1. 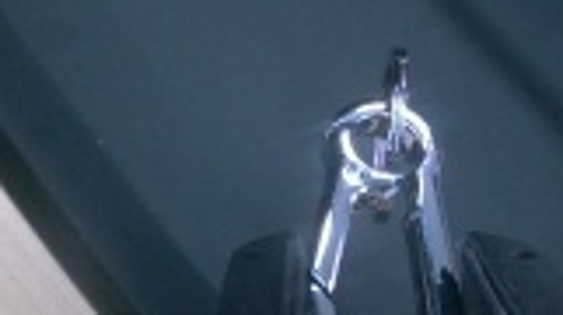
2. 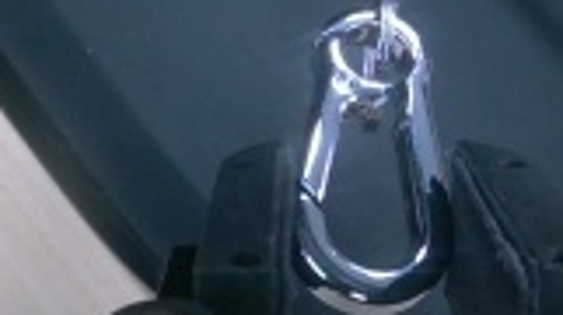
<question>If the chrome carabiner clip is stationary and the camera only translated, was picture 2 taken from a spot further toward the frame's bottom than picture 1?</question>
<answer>yes</answer>
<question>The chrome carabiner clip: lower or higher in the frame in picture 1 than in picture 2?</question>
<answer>lower</answer>
